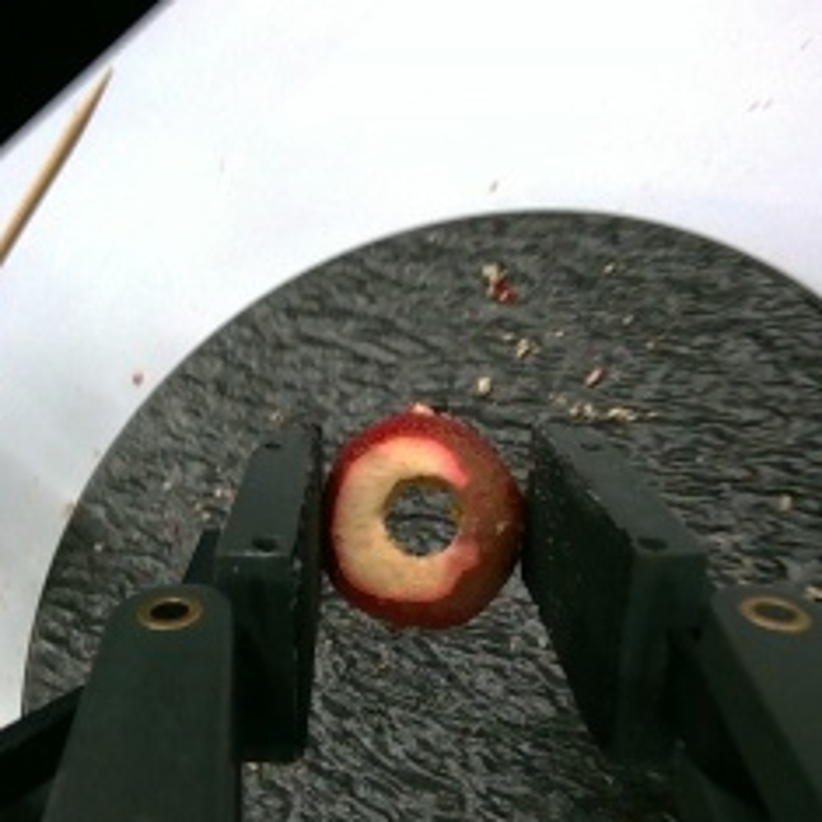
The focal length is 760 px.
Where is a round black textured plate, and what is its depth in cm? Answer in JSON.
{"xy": [757, 407], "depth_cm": 16.4}
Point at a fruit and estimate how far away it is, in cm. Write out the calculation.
Pixel: (417, 449)
Opposite edges: (424, 411), (424, 624)
Size in the image = 624 - 411 = 213 px
Actual size ≈ 2.9 cm
Depth = focal length * actual size / size in the image = 760 * 2.9 / 213 = 10.3 cm
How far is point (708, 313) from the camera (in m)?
0.179
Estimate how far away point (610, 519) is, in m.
0.077
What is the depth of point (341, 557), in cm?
10.0
